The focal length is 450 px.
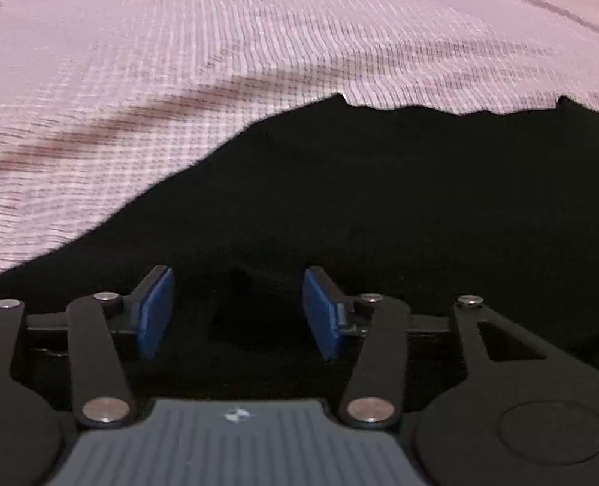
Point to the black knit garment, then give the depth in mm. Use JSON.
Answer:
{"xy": [450, 216], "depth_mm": 279}

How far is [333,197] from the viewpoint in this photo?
11.15 inches

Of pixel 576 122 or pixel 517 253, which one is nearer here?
pixel 517 253

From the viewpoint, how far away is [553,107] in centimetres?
39.6

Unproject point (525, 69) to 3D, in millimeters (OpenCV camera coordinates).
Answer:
(267, -187, 445)

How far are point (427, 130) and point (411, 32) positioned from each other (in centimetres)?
20.7

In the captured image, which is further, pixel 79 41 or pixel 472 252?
pixel 79 41

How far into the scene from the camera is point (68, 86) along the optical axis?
363 millimetres

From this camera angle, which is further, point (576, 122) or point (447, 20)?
point (447, 20)

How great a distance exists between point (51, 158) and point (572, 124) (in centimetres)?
46.4

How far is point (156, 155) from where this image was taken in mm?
306

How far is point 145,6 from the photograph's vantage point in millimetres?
518

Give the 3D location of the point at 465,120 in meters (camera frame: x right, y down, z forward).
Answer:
(0.146, -0.101, 0.361)

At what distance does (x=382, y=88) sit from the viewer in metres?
0.392

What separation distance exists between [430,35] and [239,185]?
0.340 m

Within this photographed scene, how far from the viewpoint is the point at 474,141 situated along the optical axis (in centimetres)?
34.1

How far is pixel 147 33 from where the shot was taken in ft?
1.481

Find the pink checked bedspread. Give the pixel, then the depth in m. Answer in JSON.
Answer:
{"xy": [210, 36], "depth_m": 0.446}

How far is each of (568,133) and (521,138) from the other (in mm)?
63
